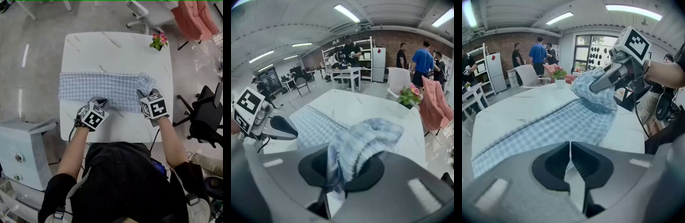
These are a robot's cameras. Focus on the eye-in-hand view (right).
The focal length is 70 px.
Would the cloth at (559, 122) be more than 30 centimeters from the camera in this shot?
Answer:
nope
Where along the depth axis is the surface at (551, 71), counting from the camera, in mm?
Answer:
It's about 1210 millimeters away.
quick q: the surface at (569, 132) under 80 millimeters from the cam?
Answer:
nope
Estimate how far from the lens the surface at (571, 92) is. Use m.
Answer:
Approximately 0.431 meters.
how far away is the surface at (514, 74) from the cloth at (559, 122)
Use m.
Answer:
Roughly 3.301 meters in a straight line.
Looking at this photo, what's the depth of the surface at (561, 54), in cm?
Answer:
Approximately 328.0 centimeters.
